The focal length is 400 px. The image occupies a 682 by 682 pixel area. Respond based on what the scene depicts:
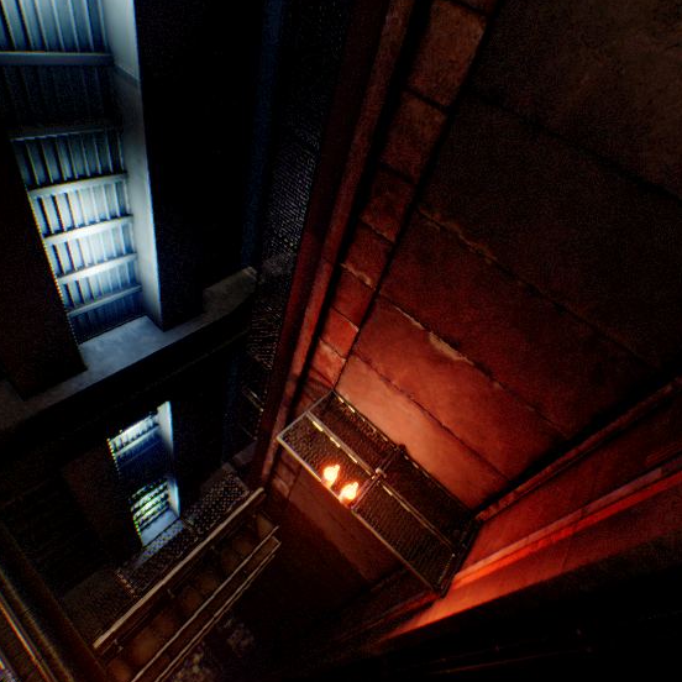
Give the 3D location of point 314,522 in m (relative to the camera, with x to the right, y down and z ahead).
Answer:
(-1.02, 7.30, 16.52)

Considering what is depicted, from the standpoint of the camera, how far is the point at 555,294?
19.6ft

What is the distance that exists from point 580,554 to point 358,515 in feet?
16.5

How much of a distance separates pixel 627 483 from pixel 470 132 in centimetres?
524

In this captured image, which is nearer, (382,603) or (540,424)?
(540,424)

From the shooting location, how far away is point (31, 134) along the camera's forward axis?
35.8 ft

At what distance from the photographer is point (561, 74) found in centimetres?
462

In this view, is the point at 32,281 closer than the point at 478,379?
No

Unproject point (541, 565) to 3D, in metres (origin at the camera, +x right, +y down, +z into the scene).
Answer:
(2.80, 3.10, 5.51)

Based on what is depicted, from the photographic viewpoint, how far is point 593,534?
4.87 metres

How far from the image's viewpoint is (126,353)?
17.3m

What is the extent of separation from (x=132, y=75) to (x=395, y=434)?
12140 mm

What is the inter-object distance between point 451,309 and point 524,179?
8.57 feet

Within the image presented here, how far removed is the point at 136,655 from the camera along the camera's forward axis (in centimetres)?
1517

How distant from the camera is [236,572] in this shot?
17.4m

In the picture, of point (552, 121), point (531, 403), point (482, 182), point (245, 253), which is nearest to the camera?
point (552, 121)

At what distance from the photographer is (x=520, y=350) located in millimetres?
6807

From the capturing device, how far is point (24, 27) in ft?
31.7

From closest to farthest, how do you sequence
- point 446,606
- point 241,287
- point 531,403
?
point 531,403 → point 446,606 → point 241,287

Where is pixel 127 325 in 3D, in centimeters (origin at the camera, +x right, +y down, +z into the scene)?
(-949, -75, 1823)

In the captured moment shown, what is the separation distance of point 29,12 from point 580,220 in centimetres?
1323

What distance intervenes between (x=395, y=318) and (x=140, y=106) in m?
9.86

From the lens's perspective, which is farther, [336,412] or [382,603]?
[382,603]
